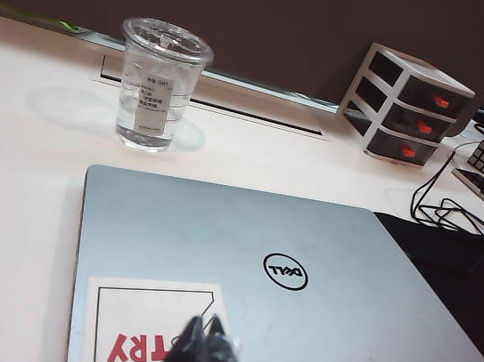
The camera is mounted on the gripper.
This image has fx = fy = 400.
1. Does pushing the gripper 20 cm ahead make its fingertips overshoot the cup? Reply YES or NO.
NO
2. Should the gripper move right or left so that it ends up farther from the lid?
right
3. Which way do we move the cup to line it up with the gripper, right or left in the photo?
right
